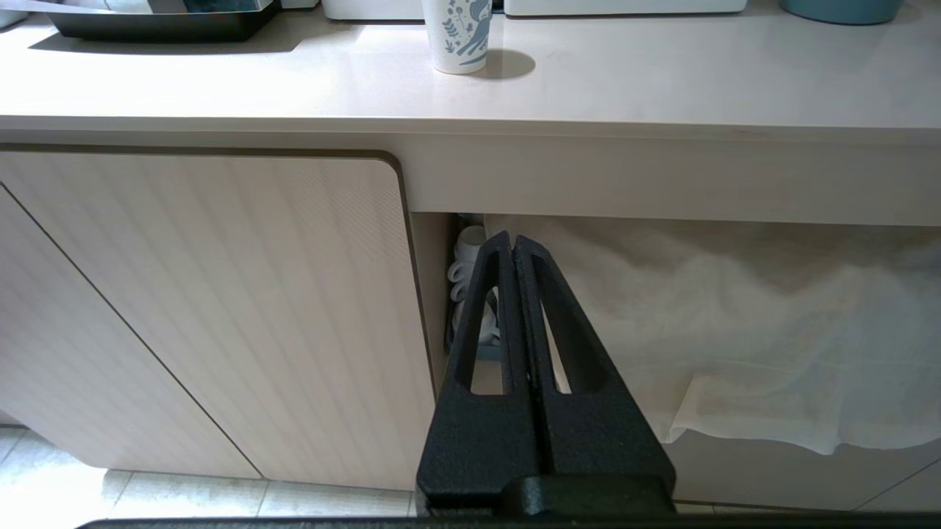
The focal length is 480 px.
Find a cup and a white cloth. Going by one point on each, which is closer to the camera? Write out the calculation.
Cup: at (449, 42), depth ≈ 44.0 cm
White cloth: at (766, 322), depth ≈ 68.9 cm
Comparison: 44.0 < 68.9
Closer: cup
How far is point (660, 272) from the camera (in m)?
0.699
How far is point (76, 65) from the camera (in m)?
0.507
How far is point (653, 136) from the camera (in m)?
0.400
